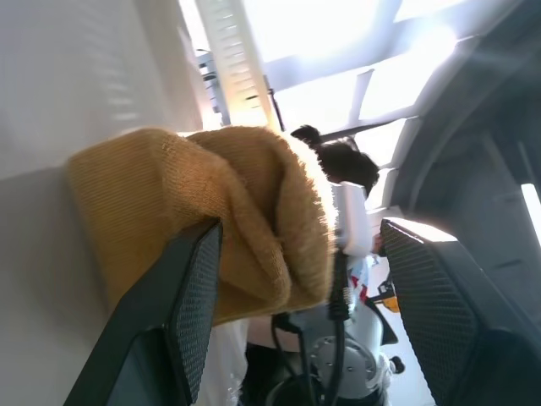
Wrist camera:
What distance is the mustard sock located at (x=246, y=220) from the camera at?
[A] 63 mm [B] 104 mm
B
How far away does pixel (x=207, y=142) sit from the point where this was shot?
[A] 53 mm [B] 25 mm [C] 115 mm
C
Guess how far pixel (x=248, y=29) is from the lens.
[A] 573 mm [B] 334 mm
B
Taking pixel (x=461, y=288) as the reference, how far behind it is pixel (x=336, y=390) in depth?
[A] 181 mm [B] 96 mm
A
